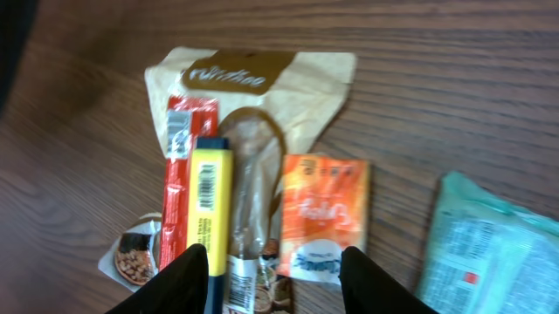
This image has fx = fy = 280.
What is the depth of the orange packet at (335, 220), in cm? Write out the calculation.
Real size ~ 4.6 cm
Edges: (283, 217), (366, 222)
Size in the image = sqrt((366 - 283)**2 + (222 - 217)**2) = 83 px
Distance from the camera = focal length * real size / size in the image = 280 * 4.6 / 83 = 15.5 cm
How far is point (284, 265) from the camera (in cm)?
16.2
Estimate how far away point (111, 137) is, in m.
0.289
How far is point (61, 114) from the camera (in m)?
0.327
